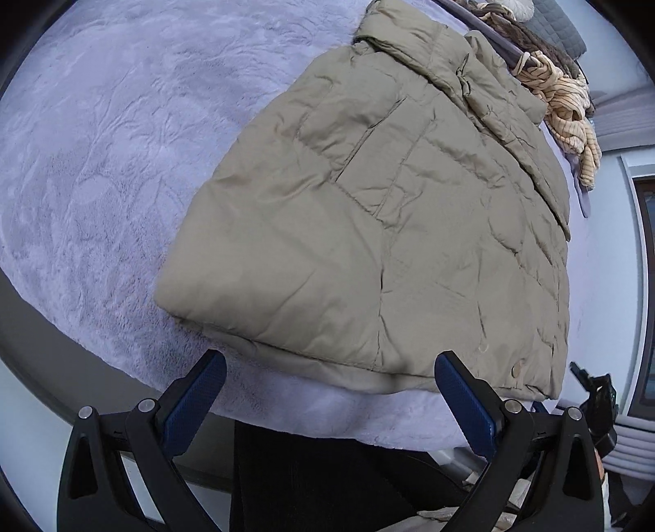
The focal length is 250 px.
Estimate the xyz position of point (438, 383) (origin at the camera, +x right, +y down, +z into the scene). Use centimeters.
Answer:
(4.9, 4.7, 10.1)

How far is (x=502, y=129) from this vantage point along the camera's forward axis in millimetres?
243

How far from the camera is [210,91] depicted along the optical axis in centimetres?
13.8

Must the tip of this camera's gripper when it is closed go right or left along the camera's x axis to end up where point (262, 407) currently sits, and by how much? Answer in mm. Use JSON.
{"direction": "left", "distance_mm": 41}

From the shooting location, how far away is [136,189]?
113 mm

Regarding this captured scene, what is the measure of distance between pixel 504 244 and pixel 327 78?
8.72 inches

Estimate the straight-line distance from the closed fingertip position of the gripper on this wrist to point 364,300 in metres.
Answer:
0.031

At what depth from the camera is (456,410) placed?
79 mm

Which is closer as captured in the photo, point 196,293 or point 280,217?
point 196,293

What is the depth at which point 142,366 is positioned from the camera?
0.109 m

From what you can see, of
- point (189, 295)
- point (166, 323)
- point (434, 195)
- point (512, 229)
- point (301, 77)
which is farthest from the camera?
point (512, 229)

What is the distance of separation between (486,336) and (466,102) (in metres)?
0.284

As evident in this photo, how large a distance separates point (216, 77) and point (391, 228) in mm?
187

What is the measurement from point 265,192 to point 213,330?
75mm

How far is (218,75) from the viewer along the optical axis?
0.139m

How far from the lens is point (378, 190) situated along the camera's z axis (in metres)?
0.165

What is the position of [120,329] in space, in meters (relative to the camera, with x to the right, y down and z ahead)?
(-0.118, 0.028, 0.104)

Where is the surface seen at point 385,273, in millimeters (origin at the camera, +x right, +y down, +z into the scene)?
(33, -4, 150)

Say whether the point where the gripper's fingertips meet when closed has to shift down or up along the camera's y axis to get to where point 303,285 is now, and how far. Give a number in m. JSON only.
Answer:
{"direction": "up", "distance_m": 0.032}

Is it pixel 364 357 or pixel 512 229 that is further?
pixel 512 229

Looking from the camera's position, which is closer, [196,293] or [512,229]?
[196,293]

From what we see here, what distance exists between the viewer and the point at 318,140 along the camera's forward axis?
0.492 feet

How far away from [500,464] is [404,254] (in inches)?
5.55

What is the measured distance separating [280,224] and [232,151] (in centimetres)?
5.7

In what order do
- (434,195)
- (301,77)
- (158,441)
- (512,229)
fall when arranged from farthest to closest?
1. (512,229)
2. (434,195)
3. (301,77)
4. (158,441)

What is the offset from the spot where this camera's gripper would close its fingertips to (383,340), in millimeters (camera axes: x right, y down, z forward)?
(30, -2, 3)

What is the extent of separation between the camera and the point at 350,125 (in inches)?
6.21
